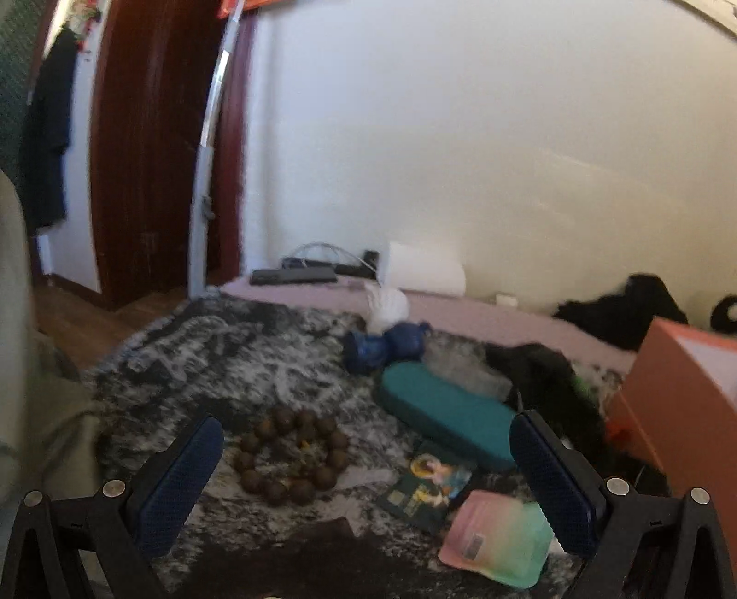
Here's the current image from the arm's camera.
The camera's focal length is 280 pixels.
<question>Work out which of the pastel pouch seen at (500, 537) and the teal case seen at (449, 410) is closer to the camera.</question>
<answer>pastel pouch</answer>
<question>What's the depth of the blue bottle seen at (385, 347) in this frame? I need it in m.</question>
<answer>0.357</answer>
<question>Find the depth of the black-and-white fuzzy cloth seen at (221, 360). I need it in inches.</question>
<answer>13.7</answer>
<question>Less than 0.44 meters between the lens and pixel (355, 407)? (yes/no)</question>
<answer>yes</answer>
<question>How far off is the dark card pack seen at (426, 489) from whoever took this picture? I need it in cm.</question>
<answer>21.6</answer>
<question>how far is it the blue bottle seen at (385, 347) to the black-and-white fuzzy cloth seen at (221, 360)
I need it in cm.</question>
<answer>20.3</answer>
